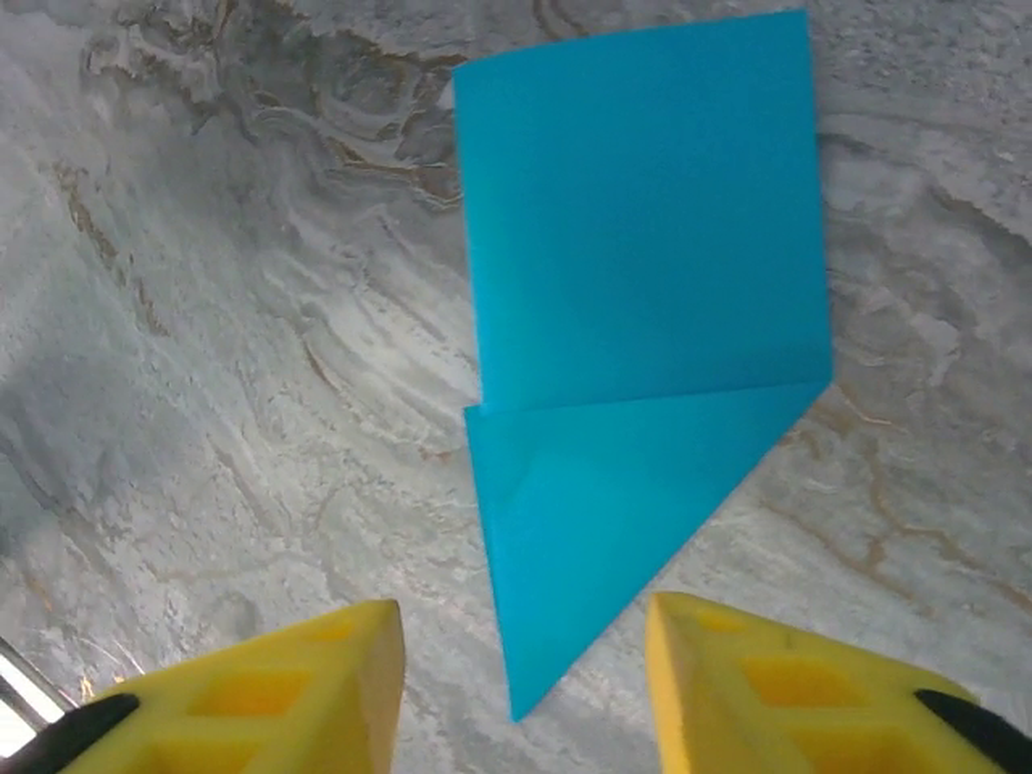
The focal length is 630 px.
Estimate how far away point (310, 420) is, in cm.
23.6
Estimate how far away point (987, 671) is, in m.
0.150
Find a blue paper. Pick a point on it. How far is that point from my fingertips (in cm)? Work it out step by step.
Where the fingertips would meet: pixel (525, 626), depth ≈ 9.3 cm
Blue paper: pixel (639, 165), depth ≈ 17.5 cm
Ahead = object depth - fingertip depth = 17.5 - 9.3 = 8.2 cm
Right of the fingertips ≈ 3.3 cm
Down from the fingertips ≈ -9.7 cm
Distance = √(ahead² + right² + down²) = √(8.2² + 3.3² + (-9.7)²) = 13.1 cm
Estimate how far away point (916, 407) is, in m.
0.160
